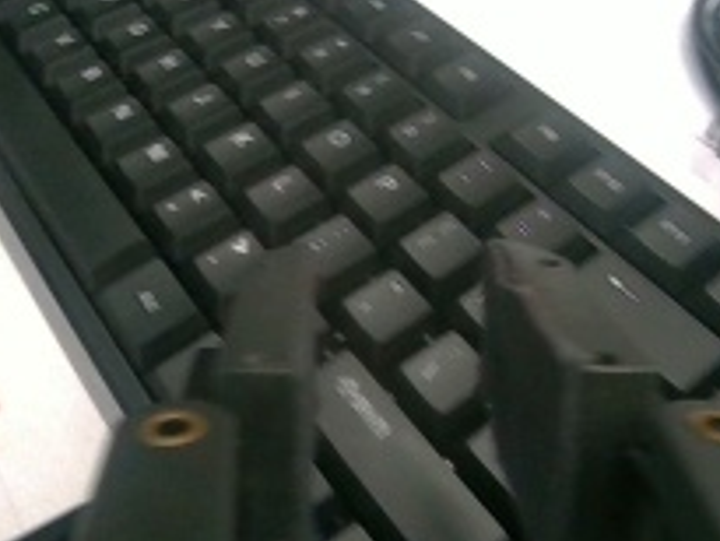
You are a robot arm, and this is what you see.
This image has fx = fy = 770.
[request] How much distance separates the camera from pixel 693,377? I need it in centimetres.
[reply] 14.5 cm
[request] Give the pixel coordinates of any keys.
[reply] 201,107
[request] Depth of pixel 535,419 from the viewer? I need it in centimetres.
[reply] 8.2 cm
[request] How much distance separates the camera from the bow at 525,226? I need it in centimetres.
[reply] not in frame
